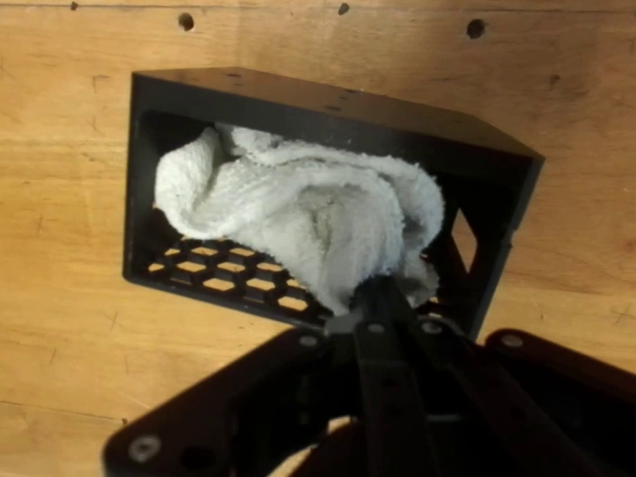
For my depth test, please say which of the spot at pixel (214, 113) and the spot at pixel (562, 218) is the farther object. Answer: The spot at pixel (562, 218).
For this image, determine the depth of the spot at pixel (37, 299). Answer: 357 mm.
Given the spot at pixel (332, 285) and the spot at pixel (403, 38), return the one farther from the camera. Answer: The spot at pixel (403, 38).
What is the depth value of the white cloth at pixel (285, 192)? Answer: 177 mm.
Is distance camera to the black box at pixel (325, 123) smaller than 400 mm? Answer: Yes.
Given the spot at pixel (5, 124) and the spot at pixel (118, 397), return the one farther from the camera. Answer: The spot at pixel (118, 397).
